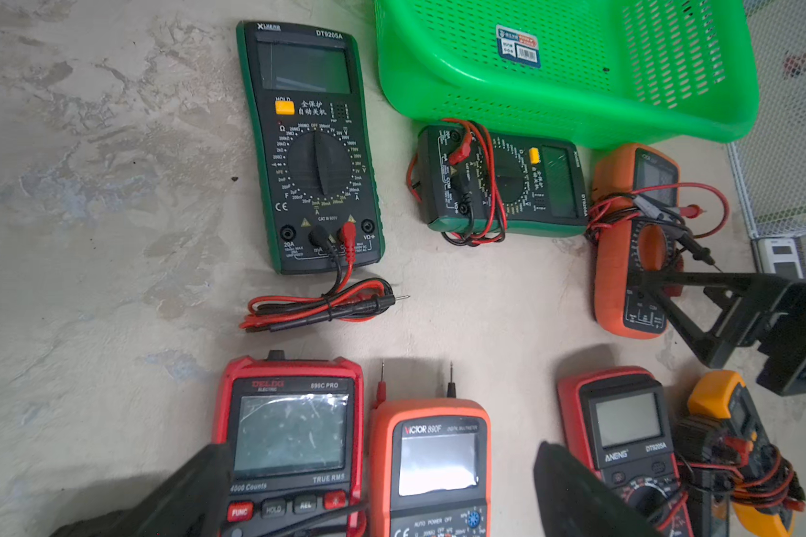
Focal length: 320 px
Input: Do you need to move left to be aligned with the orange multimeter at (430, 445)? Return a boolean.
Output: False
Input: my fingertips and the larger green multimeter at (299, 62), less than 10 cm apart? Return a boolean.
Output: False
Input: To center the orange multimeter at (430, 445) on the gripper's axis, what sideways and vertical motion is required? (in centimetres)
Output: In gripper coordinates, pointing the fingers straight at the orange multimeter at (430, 445) calls for a shift of 2.8 cm right and 8.9 cm down.
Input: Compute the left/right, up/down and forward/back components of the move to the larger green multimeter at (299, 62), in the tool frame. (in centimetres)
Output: It's 6.0 cm left, 11.3 cm up and 20.6 cm forward in the gripper's frame.
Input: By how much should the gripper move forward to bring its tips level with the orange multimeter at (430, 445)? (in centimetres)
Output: 7.2 cm or so.
